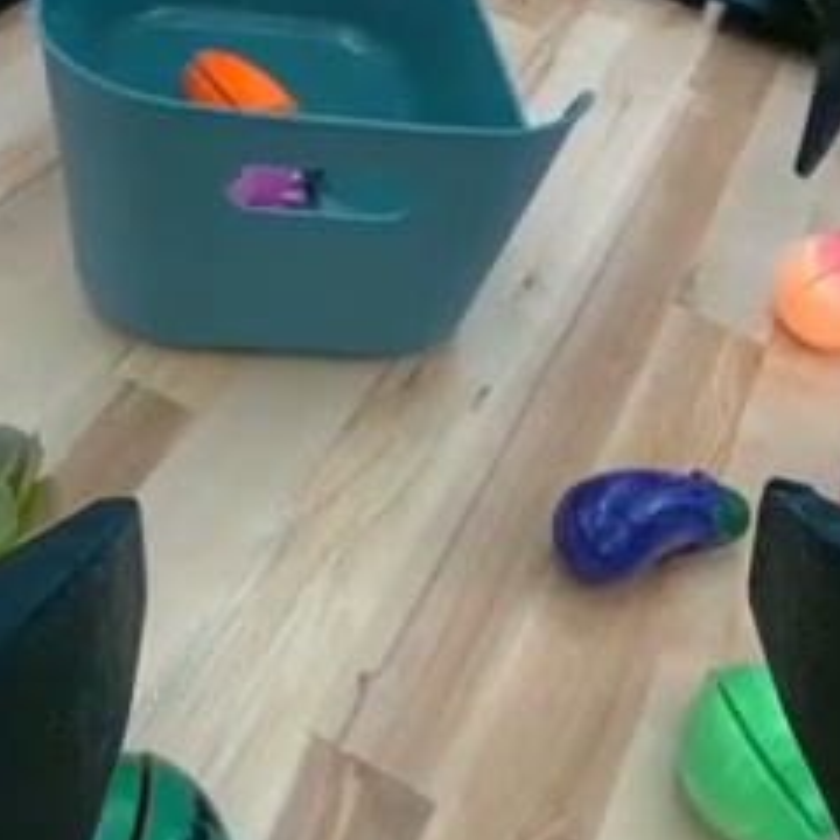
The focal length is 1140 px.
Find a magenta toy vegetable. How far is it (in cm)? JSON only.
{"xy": [642, 512], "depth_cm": 37.3}
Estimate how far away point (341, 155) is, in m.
0.349
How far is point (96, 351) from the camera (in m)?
0.422
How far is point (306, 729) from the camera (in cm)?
33.0
